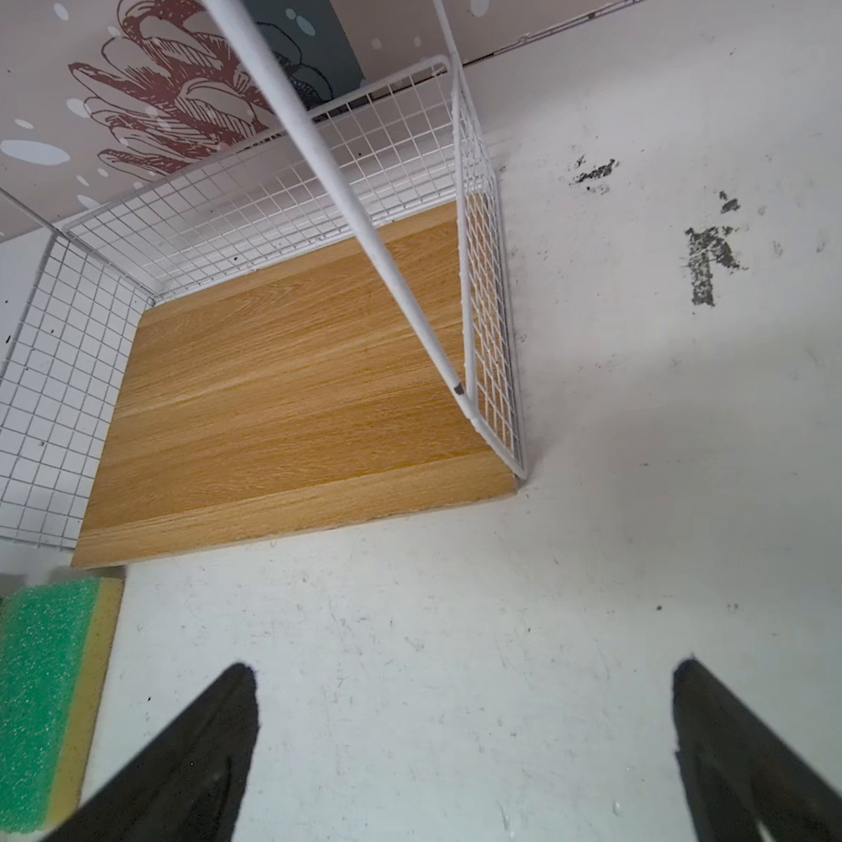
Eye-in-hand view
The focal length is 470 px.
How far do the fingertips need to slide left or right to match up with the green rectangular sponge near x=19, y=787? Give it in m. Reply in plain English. Maybe 0.232 m to the left.
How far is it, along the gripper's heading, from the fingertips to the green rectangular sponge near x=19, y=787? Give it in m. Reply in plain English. About 0.080 m.
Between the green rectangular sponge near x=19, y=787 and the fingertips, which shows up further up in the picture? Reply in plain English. In the picture, the fingertips appear further up.
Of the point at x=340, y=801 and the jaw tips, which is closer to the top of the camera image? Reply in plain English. The jaw tips are closer to the top edge than the point at x=340, y=801.
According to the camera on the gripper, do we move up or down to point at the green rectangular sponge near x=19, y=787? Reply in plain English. Down, as the camera sees it.
